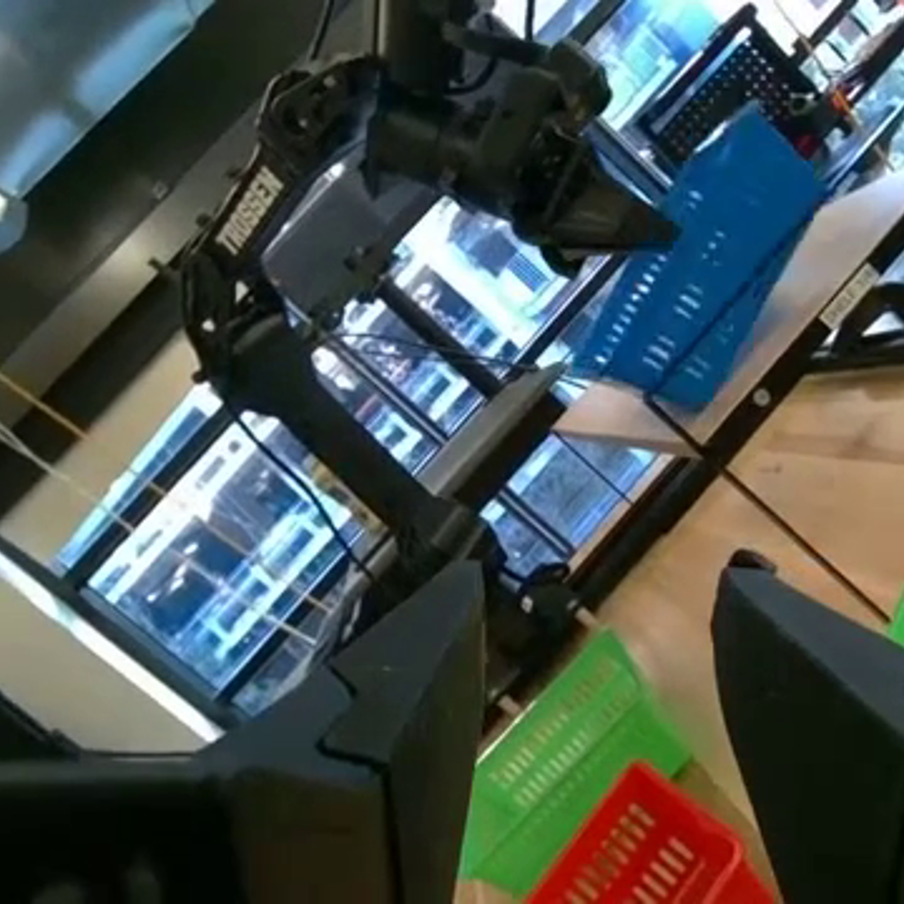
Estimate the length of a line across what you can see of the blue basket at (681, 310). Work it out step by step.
True size ≈ 13.3 cm
Edges: (640, 388), (776, 134)
Size in pixels = sqrt((776 - 640)^2 + (388 - 134)^2) = 288 px
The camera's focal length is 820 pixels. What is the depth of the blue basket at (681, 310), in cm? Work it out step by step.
Distance from the camera = focal length * true size / size in pixels = 820 * 13.3 / 288 = 37.9 cm
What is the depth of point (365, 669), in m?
0.072
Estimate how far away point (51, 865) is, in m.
0.035
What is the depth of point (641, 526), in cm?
80.9
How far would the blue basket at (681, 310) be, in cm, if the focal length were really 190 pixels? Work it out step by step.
Distance from the camera = focal length * true size / size in pixels = 190 * 13.3 / 288 = 8.8 cm
